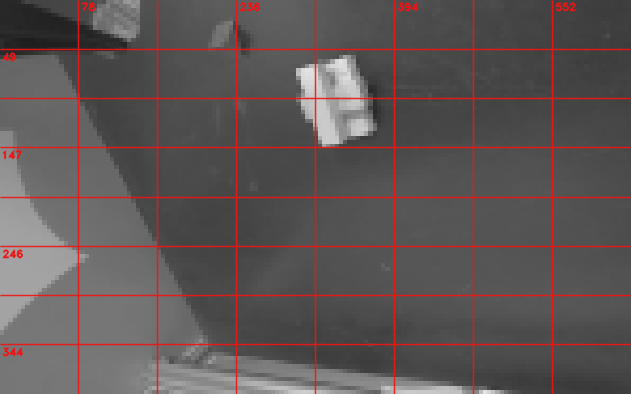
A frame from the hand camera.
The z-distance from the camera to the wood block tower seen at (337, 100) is 14.7 in.
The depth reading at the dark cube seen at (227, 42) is 17.5 in.
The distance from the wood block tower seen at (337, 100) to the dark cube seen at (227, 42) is 6.1 in.
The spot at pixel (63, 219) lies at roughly 28.3 in from the camera.
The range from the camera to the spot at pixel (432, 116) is 13.8 in.
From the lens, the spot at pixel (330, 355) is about 23.7 in away.
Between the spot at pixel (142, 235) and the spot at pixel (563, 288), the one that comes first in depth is the spot at pixel (563, 288).
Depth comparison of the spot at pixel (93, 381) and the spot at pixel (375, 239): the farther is the spot at pixel (93, 381).
